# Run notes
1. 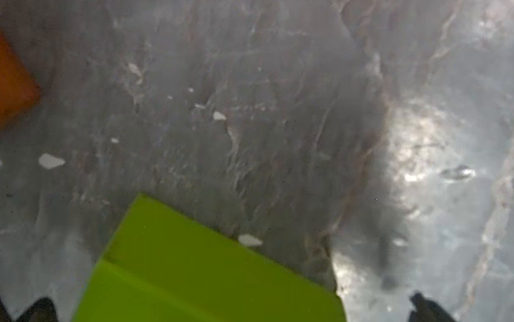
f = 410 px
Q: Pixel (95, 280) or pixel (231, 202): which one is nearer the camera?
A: Pixel (95, 280) is nearer the lens.
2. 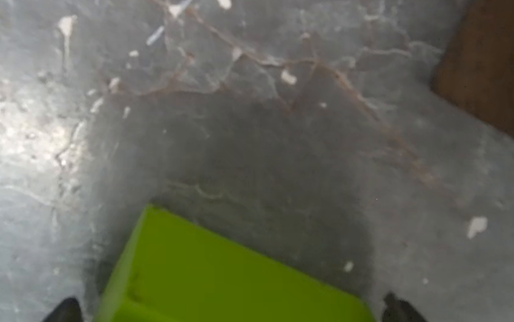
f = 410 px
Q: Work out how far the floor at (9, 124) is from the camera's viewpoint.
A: Around 8.4 centimeters.
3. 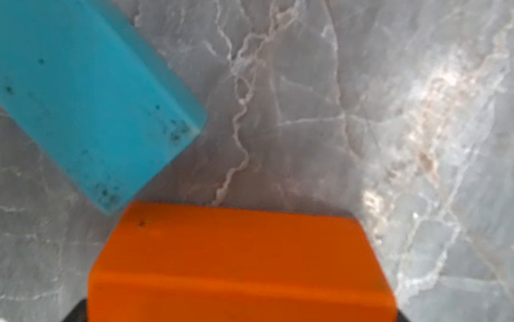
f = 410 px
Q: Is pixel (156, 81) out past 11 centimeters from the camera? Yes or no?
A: no
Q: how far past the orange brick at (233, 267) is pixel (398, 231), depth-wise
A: Looks like 2.2 centimeters.
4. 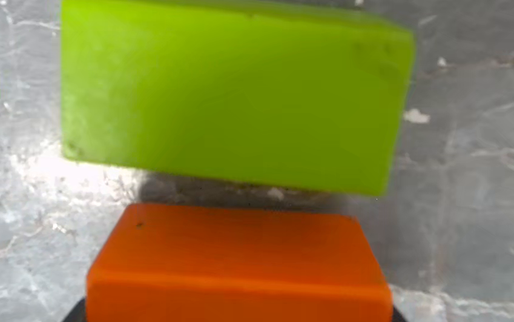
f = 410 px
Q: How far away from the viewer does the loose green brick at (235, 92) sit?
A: The camera is 6.9 centimeters from the loose green brick at (235, 92).
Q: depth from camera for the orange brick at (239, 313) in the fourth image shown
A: I'd say 8.7 centimeters.
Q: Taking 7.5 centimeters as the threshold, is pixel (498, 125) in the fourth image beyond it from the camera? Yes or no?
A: yes
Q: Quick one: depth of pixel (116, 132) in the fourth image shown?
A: Maybe 7.2 centimeters.
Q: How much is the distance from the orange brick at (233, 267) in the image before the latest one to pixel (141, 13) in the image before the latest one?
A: approx 5.7 centimeters
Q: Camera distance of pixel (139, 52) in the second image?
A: Maybe 8.0 centimeters.
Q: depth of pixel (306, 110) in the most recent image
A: Approximately 7.1 centimeters.
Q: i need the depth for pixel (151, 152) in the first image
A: I'd say 10.7 centimeters.
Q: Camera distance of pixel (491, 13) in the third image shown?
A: It's roughly 9.2 centimeters from the lens.
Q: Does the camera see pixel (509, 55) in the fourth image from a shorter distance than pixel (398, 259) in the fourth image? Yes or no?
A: yes
